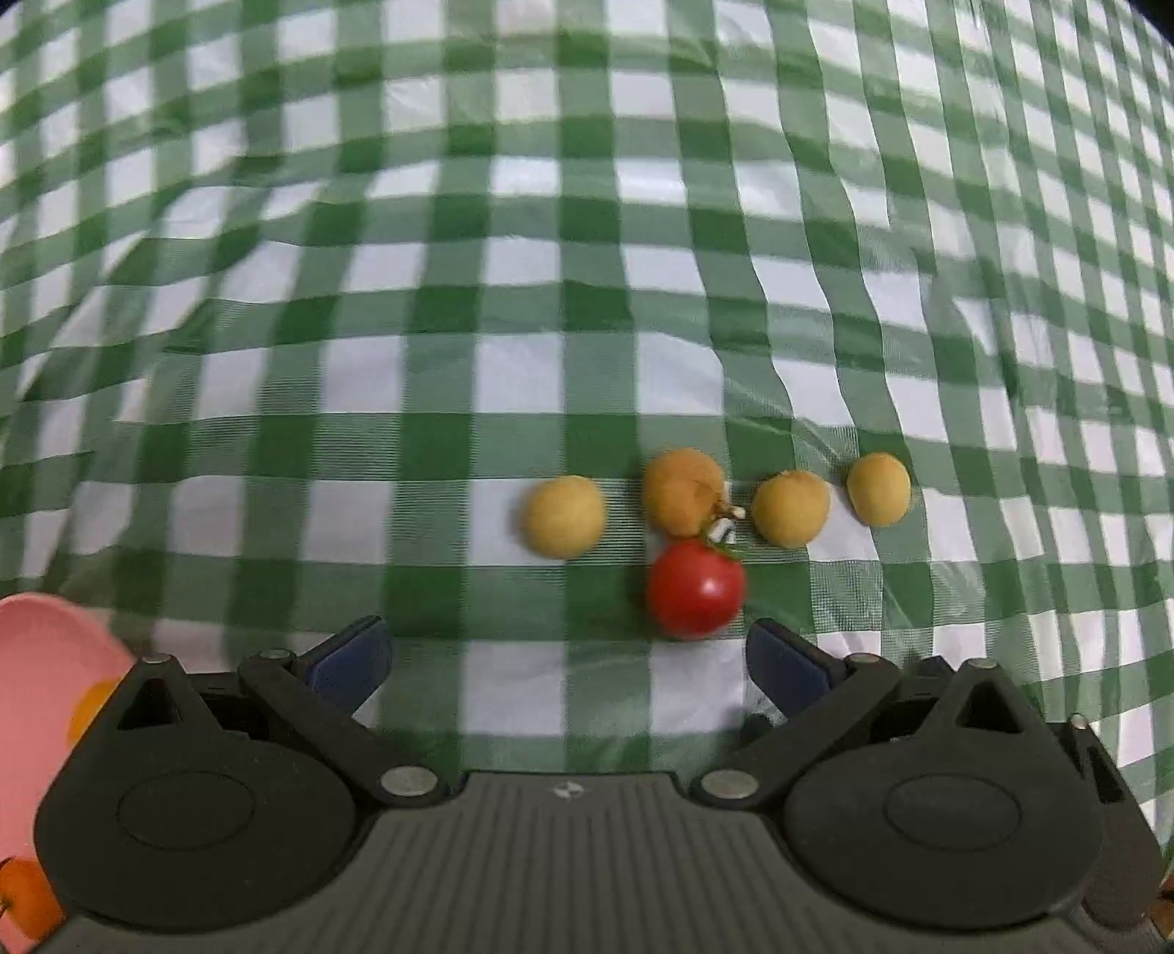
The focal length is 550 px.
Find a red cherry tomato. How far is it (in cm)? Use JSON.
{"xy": [695, 584], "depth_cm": 15.9}
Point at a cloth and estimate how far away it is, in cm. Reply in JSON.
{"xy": [340, 276], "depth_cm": 21.1}
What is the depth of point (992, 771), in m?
0.049
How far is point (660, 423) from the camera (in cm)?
19.8
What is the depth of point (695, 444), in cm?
19.6
